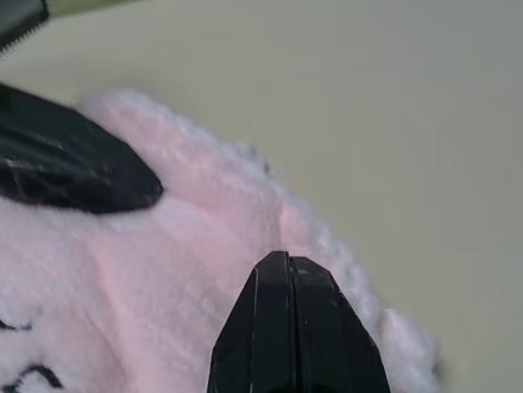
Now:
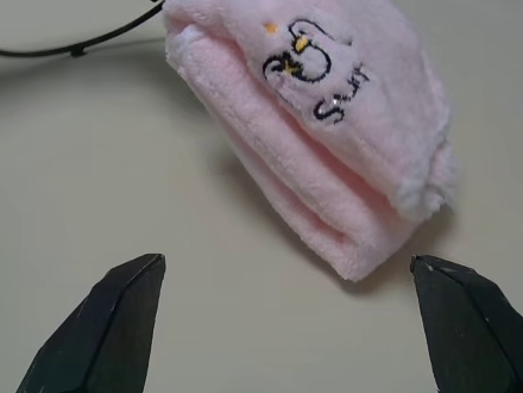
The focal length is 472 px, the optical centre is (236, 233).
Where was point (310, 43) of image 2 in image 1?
moved
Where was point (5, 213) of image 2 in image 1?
out of view
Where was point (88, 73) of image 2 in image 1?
out of view
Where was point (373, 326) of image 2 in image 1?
out of view
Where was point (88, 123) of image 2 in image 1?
out of view
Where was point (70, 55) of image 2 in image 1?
out of view
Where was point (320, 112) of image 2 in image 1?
moved
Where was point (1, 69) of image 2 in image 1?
out of view
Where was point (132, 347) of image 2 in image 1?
on the gripper
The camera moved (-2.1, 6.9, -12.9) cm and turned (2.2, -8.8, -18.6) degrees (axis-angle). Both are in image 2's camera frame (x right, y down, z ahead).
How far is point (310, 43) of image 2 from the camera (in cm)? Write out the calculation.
Match in image 1: it moved, so can't triangulate
Depth by eye ≈ 20.5 cm
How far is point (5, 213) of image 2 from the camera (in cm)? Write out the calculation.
Match in image 1: out of view, so can't triangulate
Depth by eye ≈ 24.3 cm
